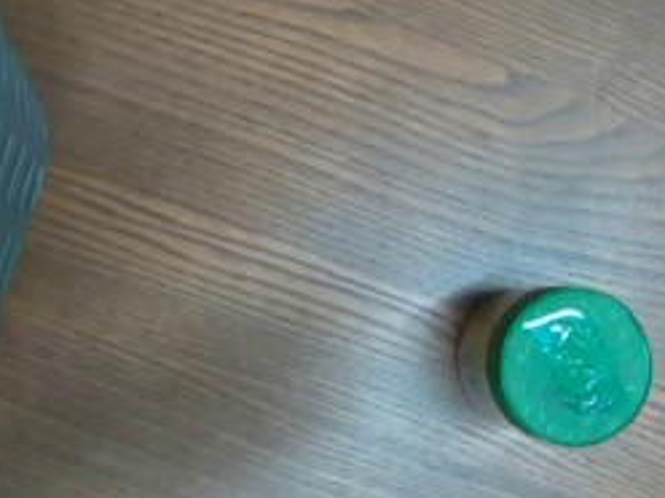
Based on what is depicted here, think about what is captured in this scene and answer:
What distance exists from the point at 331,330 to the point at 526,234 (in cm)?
10.9

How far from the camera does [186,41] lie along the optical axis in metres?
0.432

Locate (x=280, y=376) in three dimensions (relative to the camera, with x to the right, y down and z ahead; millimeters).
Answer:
(-24, 61, 422)

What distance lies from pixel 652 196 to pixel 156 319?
25.6 cm

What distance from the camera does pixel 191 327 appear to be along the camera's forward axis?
16.58 inches

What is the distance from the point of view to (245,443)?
0.418 m

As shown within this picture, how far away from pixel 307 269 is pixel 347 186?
0.148ft

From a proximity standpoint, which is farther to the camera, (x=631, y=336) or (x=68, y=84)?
(x=68, y=84)

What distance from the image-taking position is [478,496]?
42.2 cm

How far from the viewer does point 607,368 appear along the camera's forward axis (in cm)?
34.4

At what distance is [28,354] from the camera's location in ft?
1.367

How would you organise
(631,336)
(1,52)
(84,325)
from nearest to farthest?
(1,52) < (631,336) < (84,325)

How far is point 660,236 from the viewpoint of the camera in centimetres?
43.7

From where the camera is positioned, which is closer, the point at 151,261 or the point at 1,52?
the point at 1,52

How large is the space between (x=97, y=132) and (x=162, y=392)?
126mm

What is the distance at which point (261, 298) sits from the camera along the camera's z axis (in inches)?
16.69

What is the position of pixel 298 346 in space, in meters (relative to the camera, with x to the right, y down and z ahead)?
(-0.015, 0.047, 0.423)

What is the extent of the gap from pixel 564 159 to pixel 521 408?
0.499 feet

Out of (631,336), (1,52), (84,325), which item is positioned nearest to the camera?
(1,52)

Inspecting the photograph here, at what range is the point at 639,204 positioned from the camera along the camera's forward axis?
0.437 meters

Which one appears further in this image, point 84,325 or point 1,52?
point 84,325

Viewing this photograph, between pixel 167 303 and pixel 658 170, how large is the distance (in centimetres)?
25.6

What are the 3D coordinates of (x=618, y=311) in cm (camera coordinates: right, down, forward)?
(11.6, 2.6, 34.5)
